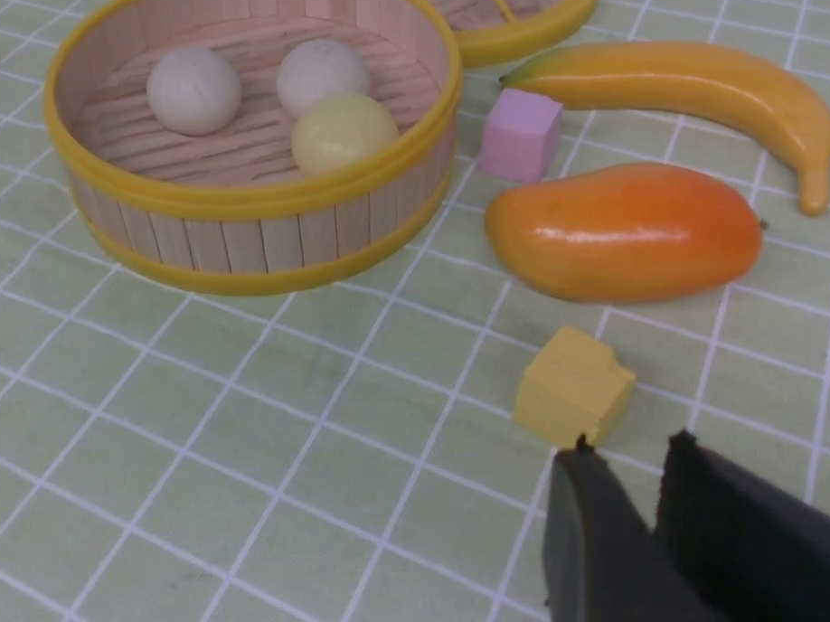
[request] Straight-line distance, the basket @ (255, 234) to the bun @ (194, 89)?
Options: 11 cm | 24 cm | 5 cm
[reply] 11 cm
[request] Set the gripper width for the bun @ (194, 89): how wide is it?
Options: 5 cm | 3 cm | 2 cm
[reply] 5 cm
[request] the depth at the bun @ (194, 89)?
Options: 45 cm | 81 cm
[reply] 45 cm
